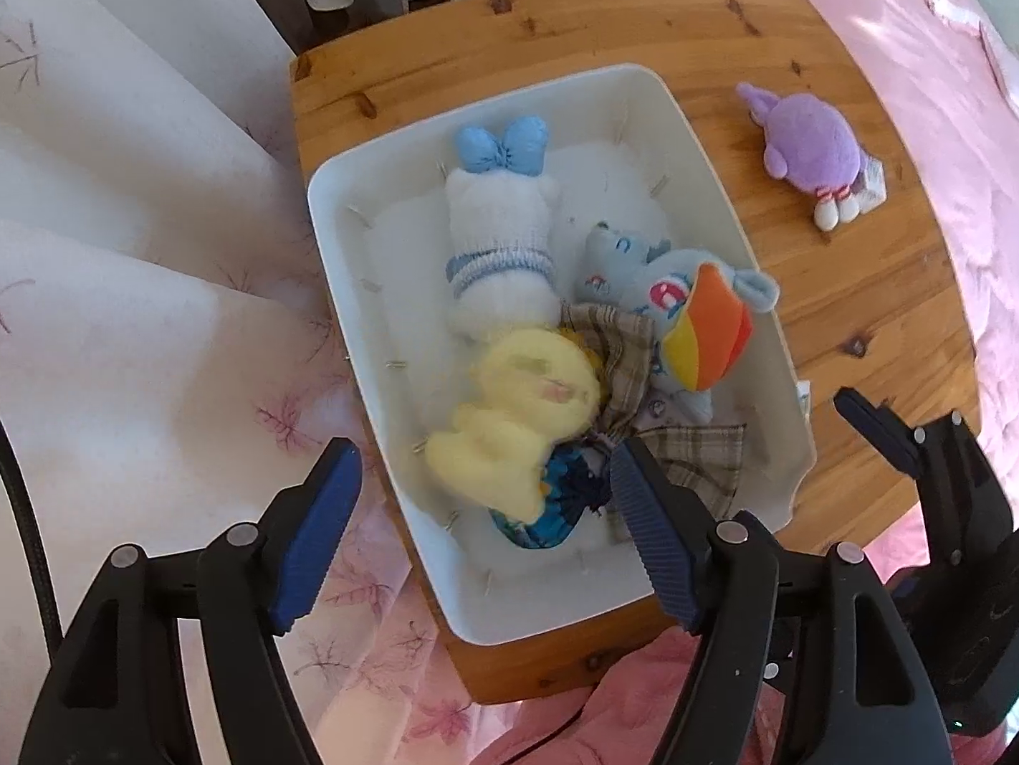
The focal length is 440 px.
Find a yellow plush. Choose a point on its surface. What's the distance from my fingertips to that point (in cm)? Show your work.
Where the fingertips would meet: pixel (480, 446), depth ≈ 13.1 cm
Yellow plush: pixel (538, 387), depth ≈ 24.9 cm
Forward = object depth - fingertip depth = 24.9 - 13.1 = 11.8 cm
Right of the fingertips ≈ 3.3 cm
Down from the fingertips ≈ -0.3 cm
Total distance = sqrt(forward^2 + right^2 + down^2) = sqrt(11.8^2 + 3.3^2 + (-0.3)^2) = 12.3 cm
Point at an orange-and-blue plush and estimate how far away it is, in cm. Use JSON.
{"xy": [701, 302], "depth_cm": 22.0}
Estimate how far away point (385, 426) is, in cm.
24.7
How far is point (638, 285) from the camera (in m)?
0.26
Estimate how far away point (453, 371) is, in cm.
31.5
